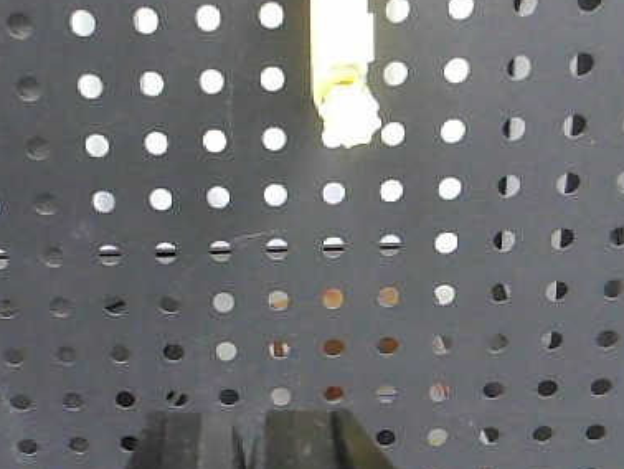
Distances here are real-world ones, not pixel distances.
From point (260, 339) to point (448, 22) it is 10.2 cm.
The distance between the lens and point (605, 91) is 22.4 cm.
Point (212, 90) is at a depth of 21.5 cm.
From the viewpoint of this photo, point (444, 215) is 23.2 cm away.
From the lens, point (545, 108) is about 22.4 cm away.
